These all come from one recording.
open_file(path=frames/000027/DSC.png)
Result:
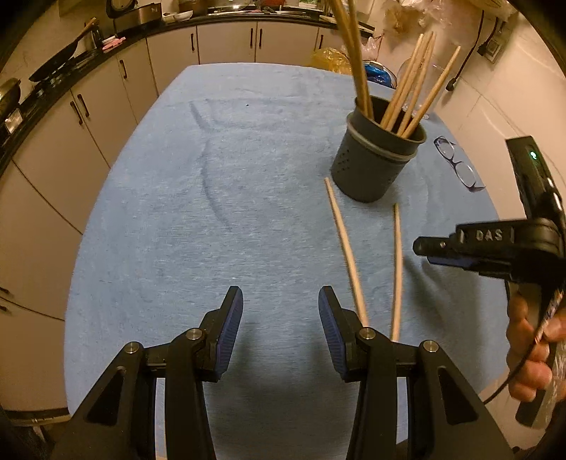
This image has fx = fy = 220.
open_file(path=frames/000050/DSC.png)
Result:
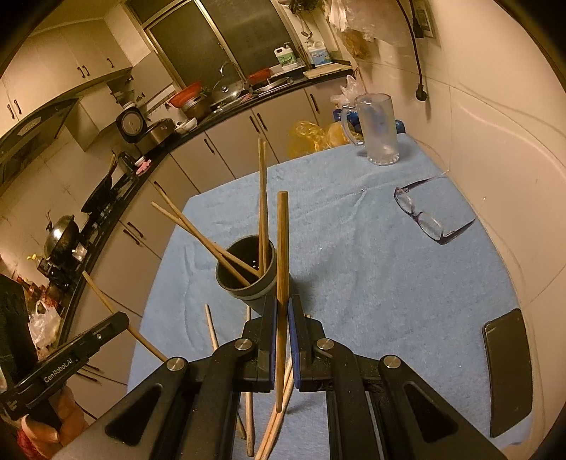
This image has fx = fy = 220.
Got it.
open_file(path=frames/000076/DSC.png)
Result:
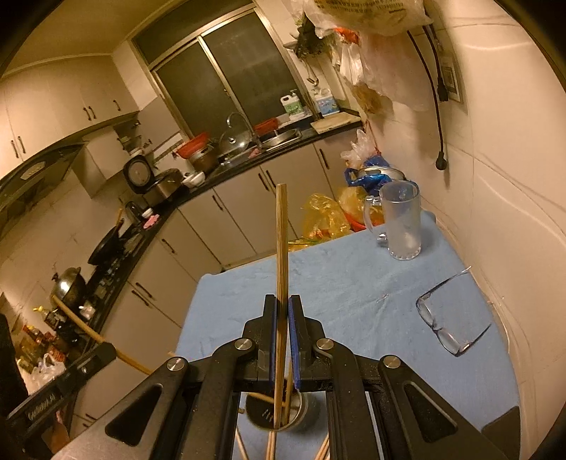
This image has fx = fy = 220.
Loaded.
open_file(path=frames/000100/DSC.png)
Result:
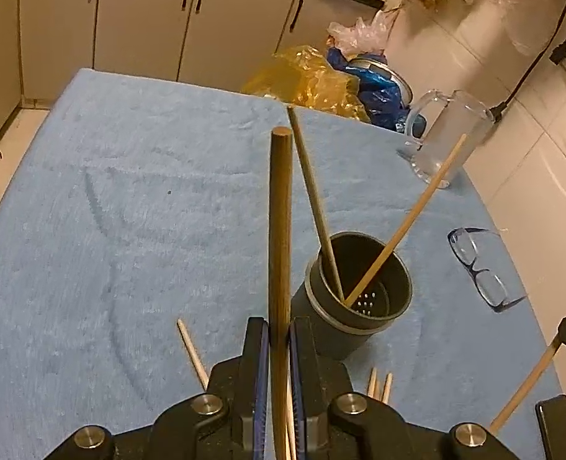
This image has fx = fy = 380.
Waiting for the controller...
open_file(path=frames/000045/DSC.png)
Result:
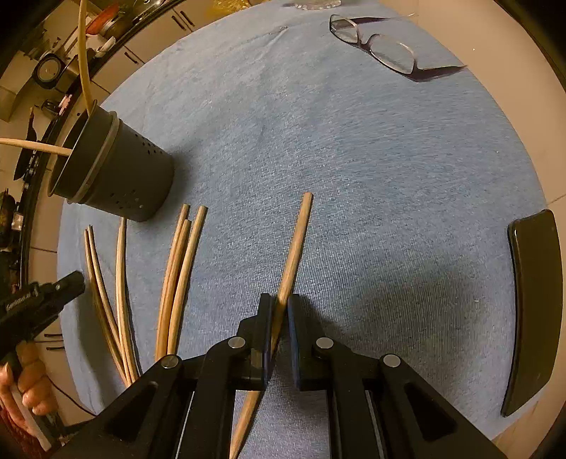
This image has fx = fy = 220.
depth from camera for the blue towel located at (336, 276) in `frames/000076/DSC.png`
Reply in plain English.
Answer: Close to 46.4 centimeters.
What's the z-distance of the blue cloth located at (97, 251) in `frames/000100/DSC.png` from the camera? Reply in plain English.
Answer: 32.8 centimeters, roughly.
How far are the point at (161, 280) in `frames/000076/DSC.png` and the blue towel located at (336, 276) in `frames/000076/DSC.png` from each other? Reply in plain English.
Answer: I'd say 111.7 centimeters.
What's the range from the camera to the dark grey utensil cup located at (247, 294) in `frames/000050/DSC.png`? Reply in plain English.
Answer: About 24.4 centimeters from the camera.
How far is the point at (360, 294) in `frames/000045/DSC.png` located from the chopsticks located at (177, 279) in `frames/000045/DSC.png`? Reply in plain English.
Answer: Estimated: 13.1 centimeters.
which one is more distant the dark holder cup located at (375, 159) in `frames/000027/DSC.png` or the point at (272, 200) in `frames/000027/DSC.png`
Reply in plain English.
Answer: the point at (272, 200) in `frames/000027/DSC.png`
